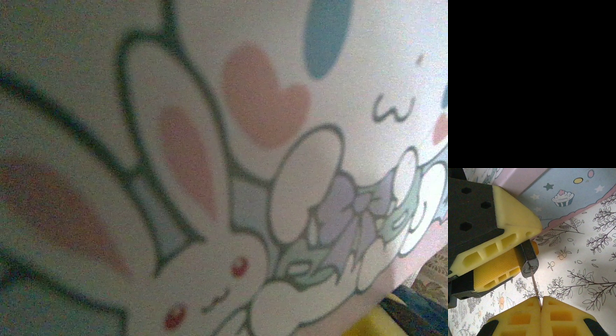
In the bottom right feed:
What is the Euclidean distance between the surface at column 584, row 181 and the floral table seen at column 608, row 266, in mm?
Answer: 64
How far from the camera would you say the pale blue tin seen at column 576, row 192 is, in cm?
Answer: 10.1
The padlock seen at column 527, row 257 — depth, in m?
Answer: 0.090
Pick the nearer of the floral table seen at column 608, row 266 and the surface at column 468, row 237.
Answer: surface at column 468, row 237
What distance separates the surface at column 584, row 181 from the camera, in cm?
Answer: 9.2
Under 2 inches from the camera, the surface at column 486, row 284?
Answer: No.
